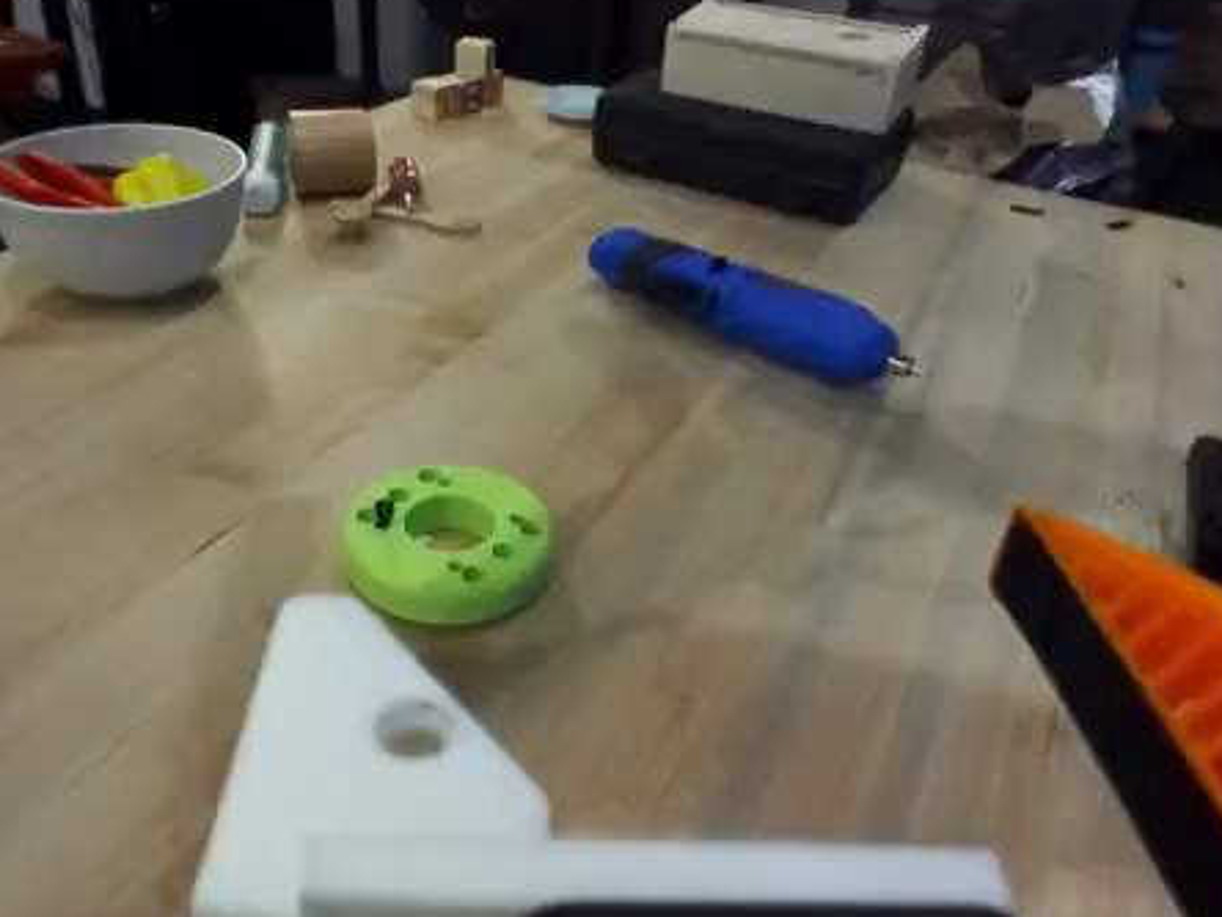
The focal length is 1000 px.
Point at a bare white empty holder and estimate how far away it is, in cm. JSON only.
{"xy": [389, 780], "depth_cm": 12.7}
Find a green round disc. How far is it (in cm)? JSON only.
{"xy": [447, 541], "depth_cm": 43.7}
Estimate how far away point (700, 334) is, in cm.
61.5
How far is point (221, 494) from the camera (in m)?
0.462
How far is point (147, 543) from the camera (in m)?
0.431
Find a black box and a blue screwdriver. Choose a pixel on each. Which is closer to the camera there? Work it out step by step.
Black box: at (752, 147), depth ≈ 77.1 cm
Blue screwdriver: at (749, 307), depth ≈ 57.8 cm
Depths: 57.8 < 77.1
Closer to the camera: blue screwdriver
